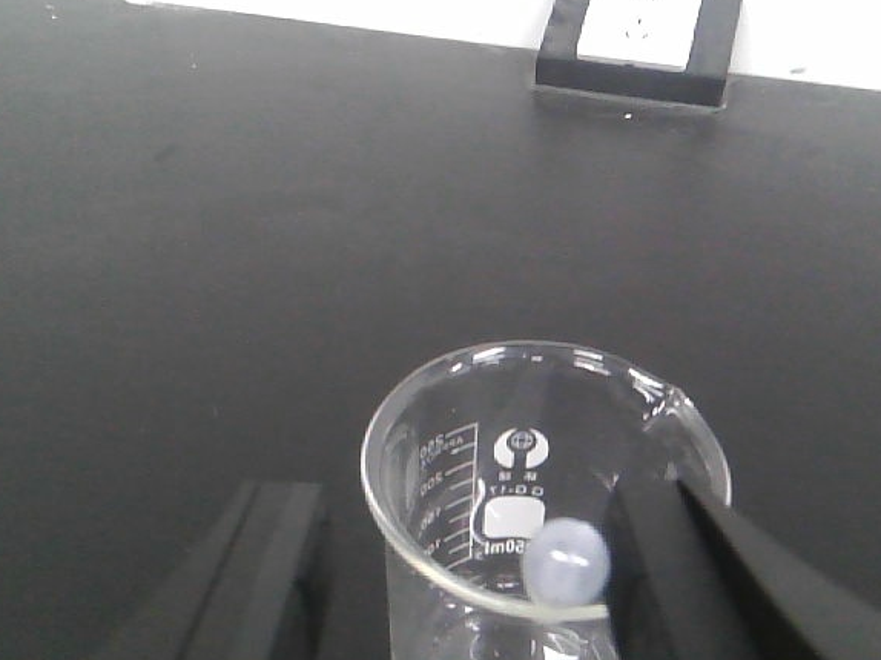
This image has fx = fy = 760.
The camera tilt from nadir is 53 degrees.
